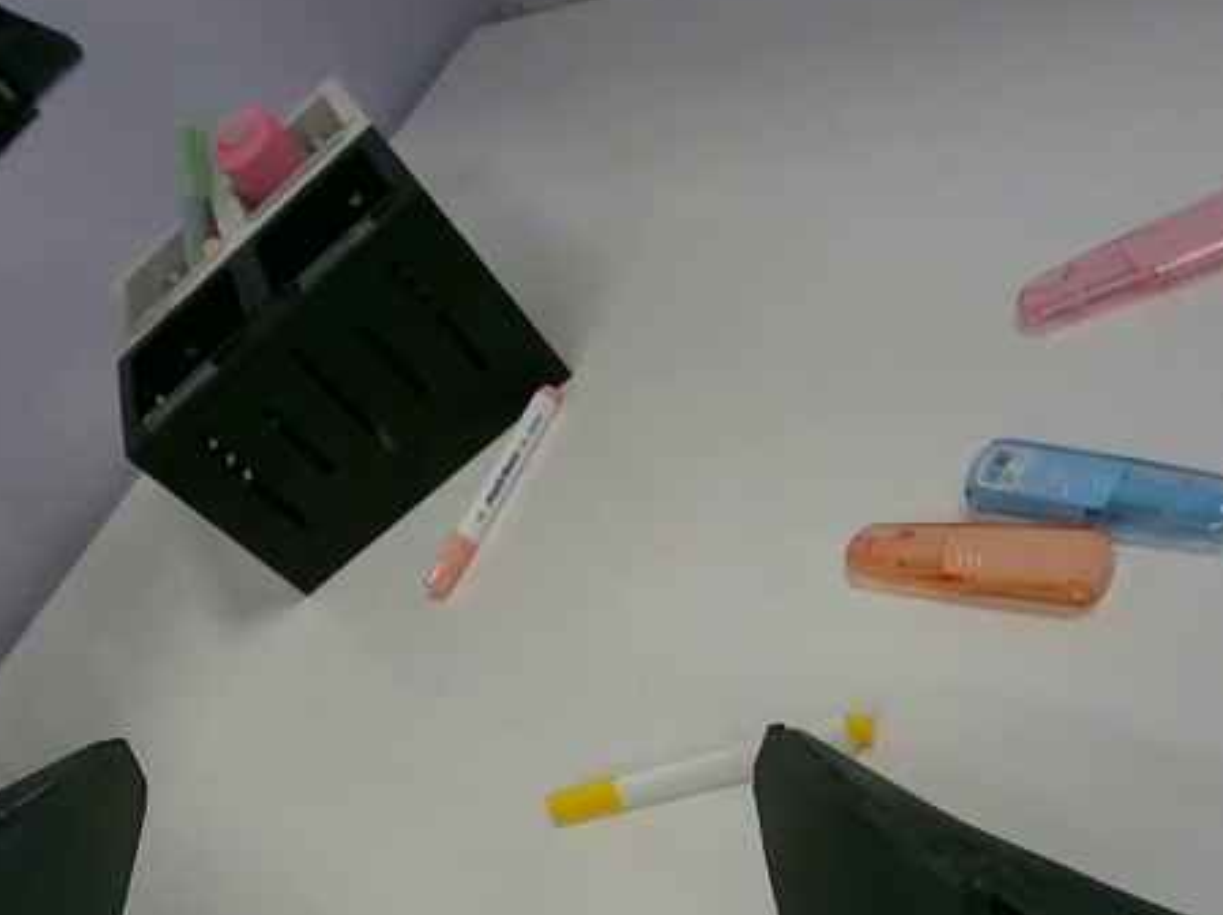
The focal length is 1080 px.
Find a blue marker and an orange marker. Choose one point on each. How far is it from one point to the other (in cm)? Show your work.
Blue marker: pixel (1020, 480), depth ≈ 35.2 cm
Orange marker: pixel (458, 554), depth ≈ 52.2 cm
Difference across the image ≈ 18.9 cm
Depth difference = 52.2 − 35.2 = 17.0 cm
Straight-line distance = √(difference across the image² + depth difference²) = √(18.9² + 17.0²) = 25.4 cm
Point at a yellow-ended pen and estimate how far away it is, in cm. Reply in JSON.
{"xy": [712, 772], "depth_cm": 37.3}
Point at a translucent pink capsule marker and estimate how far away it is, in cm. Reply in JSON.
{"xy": [1221, 230], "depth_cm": 36.2}
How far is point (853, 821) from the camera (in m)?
0.111
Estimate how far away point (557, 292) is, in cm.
60.7
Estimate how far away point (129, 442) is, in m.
0.510
